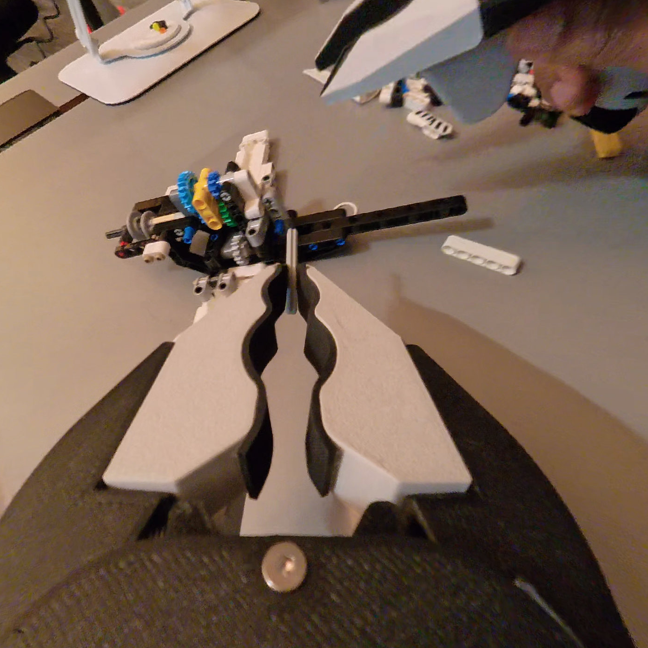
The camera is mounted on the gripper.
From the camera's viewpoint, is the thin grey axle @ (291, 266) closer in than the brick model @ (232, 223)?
yes
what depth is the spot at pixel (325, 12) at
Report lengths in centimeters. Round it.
40cm
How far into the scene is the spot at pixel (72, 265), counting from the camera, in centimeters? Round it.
26cm
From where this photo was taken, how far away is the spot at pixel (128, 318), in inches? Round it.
9in
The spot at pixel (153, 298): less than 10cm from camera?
no
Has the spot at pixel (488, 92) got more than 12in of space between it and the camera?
no
